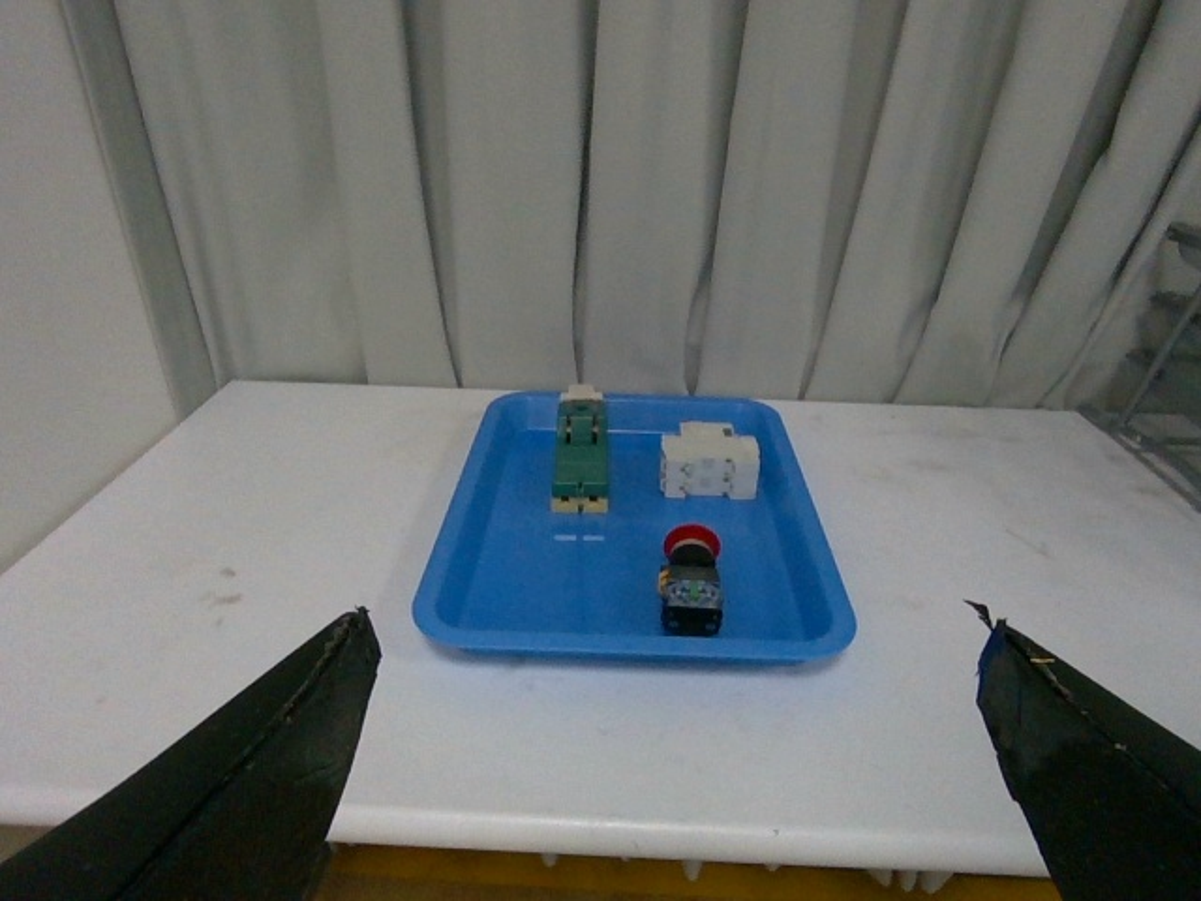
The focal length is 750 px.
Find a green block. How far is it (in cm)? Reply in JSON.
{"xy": [584, 460], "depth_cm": 58.7}
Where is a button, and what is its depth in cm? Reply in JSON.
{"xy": [693, 584], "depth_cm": 46.1}
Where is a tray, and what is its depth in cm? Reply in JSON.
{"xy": [471, 601], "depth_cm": 48.9}
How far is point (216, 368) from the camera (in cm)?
74.4
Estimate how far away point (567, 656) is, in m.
0.447
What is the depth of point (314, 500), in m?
0.590
